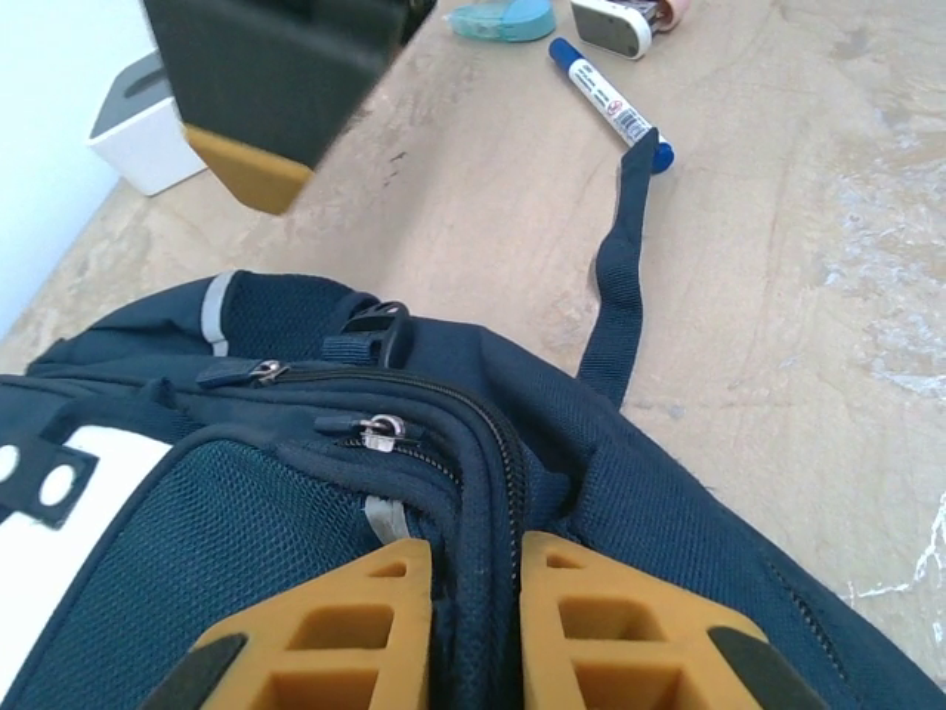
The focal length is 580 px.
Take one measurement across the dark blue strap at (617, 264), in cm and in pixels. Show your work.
True size ~ 2.0 cm
Edge pixels: (596, 261), (639, 268)
Size in the image = sqrt((639 - 596)**2 + (268 - 261)**2) = 44 px
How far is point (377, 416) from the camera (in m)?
0.139
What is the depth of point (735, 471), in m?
0.201
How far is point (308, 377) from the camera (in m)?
0.175
